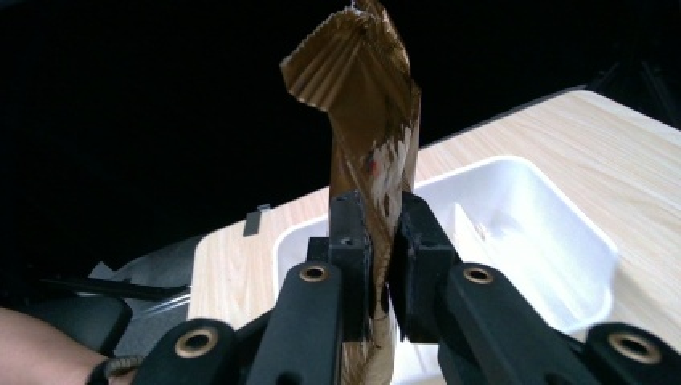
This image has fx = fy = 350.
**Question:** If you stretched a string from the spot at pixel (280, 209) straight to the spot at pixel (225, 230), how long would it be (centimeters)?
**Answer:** 8.4 cm

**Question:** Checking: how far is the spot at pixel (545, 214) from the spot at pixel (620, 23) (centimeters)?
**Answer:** 108.7 cm

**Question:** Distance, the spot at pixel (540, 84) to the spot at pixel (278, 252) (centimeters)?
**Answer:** 112.4 cm

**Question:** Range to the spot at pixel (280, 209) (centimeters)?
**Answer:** 50.1 cm

